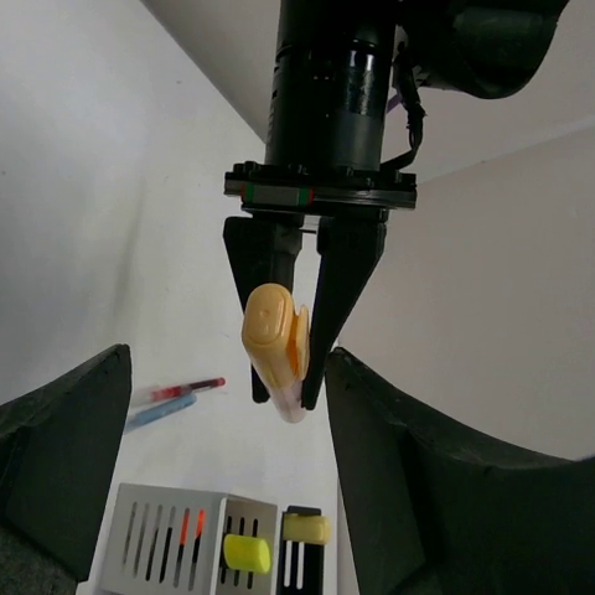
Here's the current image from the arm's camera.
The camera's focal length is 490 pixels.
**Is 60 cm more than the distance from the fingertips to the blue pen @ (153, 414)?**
Yes.

